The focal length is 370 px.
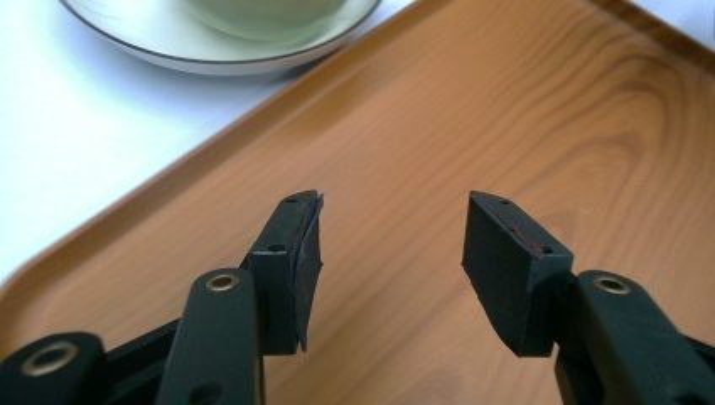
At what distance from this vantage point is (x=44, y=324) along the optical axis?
0.14 m

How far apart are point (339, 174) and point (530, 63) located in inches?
5.69

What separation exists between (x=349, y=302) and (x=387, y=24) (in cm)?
15.8

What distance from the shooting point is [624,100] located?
220 mm

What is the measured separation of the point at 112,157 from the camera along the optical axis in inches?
6.72

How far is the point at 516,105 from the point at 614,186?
67 millimetres

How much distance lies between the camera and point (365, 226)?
16.7 centimetres

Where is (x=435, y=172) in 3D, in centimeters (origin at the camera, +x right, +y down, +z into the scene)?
(3.9, -1.5, 18.4)

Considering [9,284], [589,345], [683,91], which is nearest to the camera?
[589,345]

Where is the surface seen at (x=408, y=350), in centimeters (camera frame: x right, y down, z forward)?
(2.0, 5.9, 14.6)

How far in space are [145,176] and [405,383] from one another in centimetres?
14.5

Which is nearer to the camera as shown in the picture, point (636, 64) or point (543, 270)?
point (543, 270)

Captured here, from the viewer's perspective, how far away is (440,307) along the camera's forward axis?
155 millimetres

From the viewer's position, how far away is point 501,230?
3.27 inches

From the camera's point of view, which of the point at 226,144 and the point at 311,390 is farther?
the point at 226,144

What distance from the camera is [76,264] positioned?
0.14 metres

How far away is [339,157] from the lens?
0.18 meters
